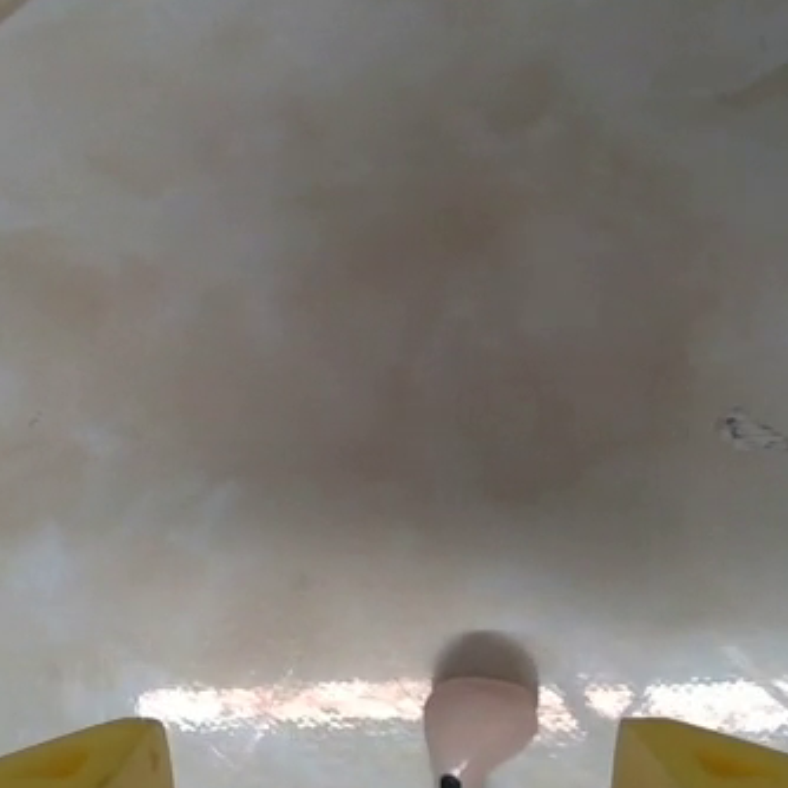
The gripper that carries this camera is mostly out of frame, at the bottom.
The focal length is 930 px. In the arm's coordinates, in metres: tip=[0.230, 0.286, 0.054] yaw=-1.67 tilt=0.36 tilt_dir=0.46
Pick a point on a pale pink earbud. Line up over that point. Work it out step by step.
Pale pink earbud: at (477, 720)
Spot straight below the gripper: (450, 606)
Gap right in the picture ~ 0.005 m
Gap up in the picture ~ -0.015 m
Picture right, in the arm's axes = (cos(yaw), sin(yaw)) = (cos(-1.67), sin(-1.67)) = (-0.099, -0.995)
Picture up, in the arm's axes = (-sin(yaw), cos(yaw)) = (0.995, -0.099)
Move = gap right * picture right + gap up * picture up = 0.005 * (-0.099, -0.995) + (-0.015) * (0.995, -0.099) = (-0.015, -0.003) m
Goal = tip + move = (0.230, 0.286) + (-0.015, -0.003) = (0.215, 0.283) m
Length of the move = sqrt((-0.015)**2 + (-0.003)**2) = 0.015 m
Lined up already (within 0.02 m)? 0.015 < 0.02, so yes
